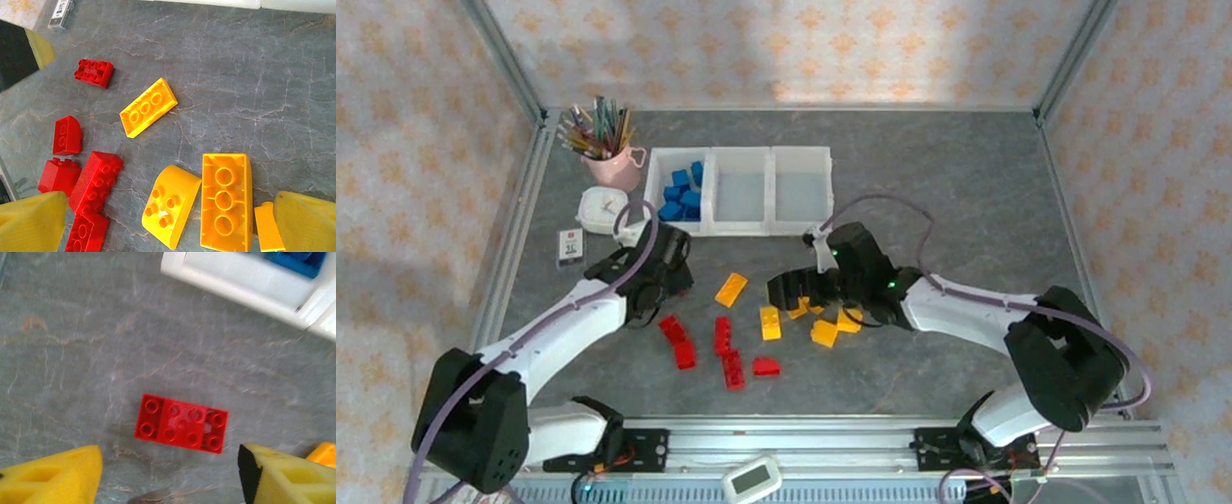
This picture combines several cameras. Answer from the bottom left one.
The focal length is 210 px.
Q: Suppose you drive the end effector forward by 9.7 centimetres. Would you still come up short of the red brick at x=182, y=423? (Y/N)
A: N
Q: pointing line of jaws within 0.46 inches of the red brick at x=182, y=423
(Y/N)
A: N
